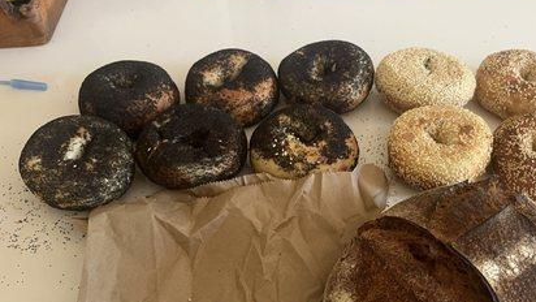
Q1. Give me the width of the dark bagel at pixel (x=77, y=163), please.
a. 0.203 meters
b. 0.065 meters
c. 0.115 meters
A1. c

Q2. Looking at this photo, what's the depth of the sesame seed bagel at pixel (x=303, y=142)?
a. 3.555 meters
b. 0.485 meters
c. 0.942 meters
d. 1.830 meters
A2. c

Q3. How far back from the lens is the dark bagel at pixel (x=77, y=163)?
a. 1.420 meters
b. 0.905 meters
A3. b

